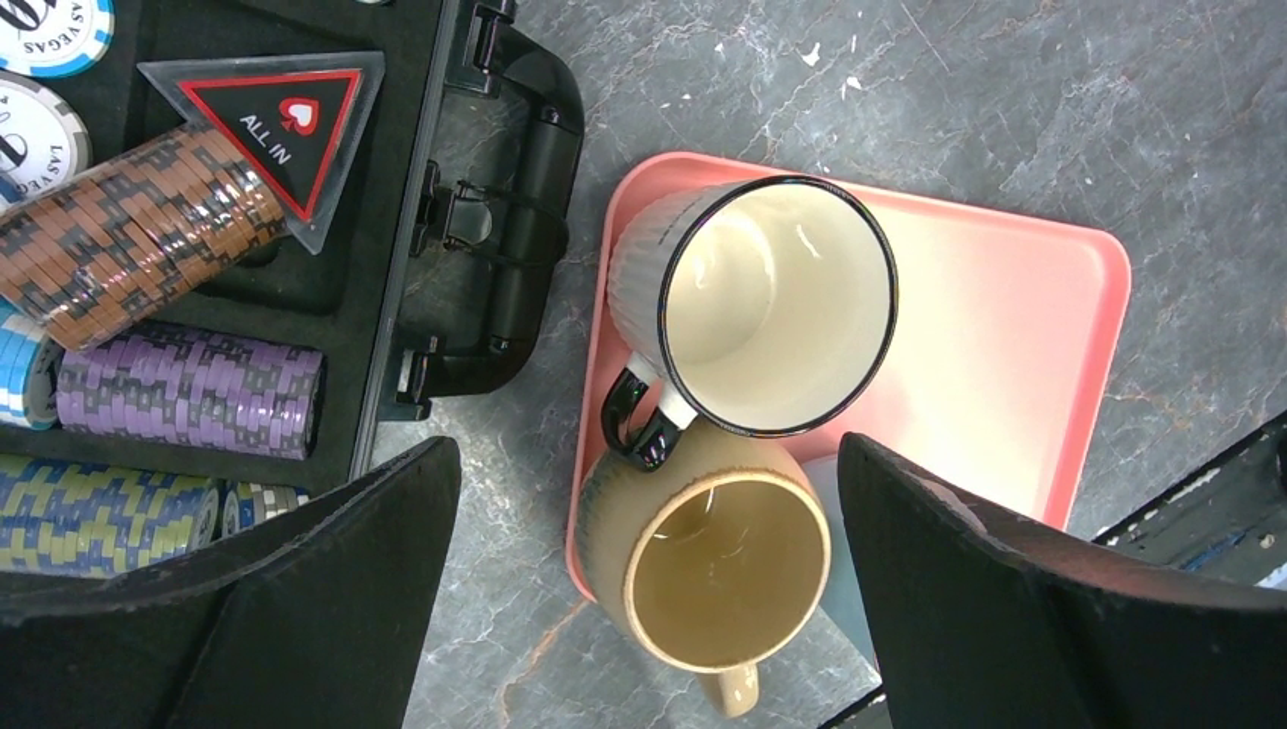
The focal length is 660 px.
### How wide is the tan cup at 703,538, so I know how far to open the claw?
roughly 10.4 centimetres

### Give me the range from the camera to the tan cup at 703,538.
The camera is 31.7 centimetres from the tan cup at 703,538.

